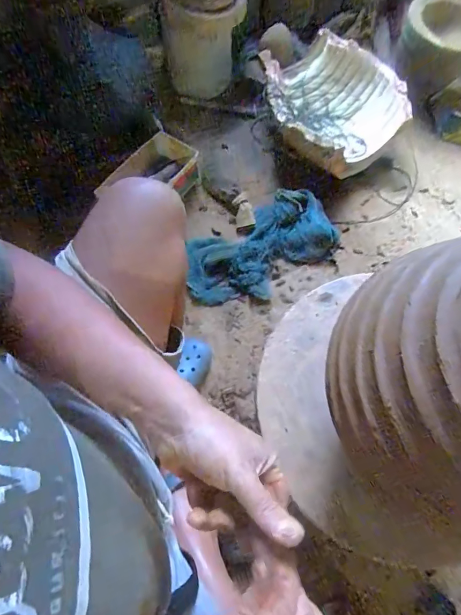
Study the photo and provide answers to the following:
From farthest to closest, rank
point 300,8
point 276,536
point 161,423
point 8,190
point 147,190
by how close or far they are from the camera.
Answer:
point 300,8 → point 147,190 → point 8,190 → point 161,423 → point 276,536

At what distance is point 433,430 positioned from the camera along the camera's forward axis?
27.2 centimetres

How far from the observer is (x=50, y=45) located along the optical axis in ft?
0.969

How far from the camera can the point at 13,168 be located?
15.24 inches

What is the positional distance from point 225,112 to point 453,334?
0.946 metres

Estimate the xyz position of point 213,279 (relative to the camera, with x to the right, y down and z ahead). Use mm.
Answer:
(-40, -63, 888)

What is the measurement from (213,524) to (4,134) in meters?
0.379

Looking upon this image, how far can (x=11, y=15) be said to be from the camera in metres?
0.245

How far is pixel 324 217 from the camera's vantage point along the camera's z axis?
2.932 feet

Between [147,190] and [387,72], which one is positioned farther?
[387,72]

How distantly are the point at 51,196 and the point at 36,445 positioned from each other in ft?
0.986

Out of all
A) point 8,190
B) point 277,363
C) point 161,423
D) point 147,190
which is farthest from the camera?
point 277,363

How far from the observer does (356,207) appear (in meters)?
0.974

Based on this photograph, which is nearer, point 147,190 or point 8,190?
point 8,190

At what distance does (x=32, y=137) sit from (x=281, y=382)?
16.26 inches

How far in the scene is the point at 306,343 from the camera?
22.53 inches

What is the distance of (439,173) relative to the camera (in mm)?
1011

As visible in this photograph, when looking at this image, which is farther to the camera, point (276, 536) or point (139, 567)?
point (139, 567)

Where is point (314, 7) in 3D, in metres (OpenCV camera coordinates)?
(0.245, -0.868, 1.132)

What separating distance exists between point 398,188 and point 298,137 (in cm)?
31.1

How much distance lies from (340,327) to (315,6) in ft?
3.794

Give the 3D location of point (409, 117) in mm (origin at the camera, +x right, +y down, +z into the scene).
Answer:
(415, -440, 901)

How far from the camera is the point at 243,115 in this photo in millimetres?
1019
